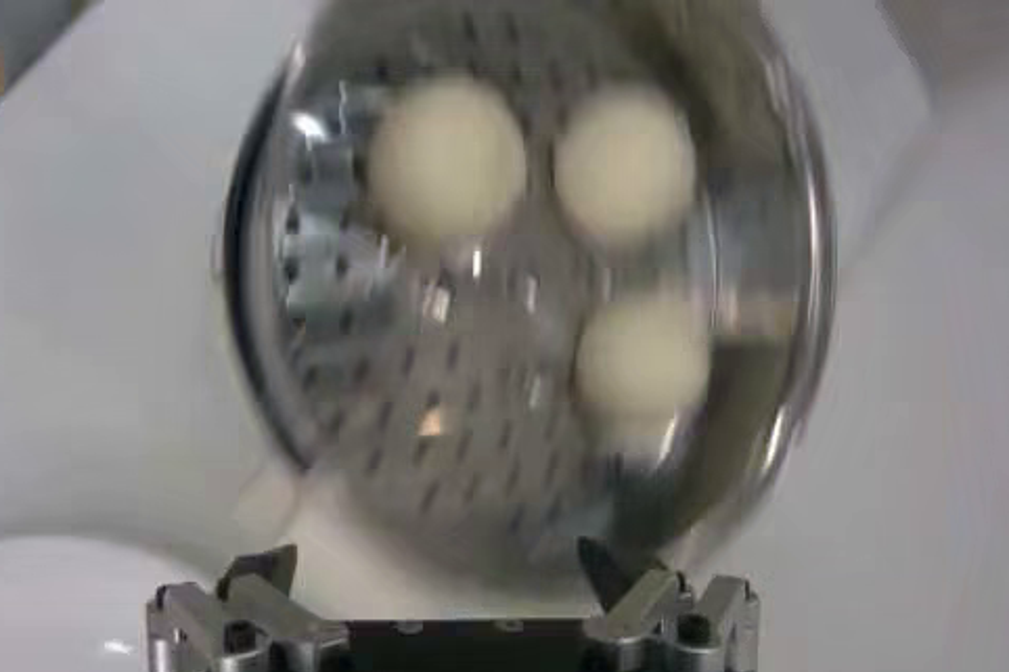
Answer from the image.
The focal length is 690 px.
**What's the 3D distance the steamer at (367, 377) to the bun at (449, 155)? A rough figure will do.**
Roughly 108mm

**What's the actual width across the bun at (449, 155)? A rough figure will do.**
Roughly 73mm

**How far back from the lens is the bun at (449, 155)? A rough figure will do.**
Roughly 305mm

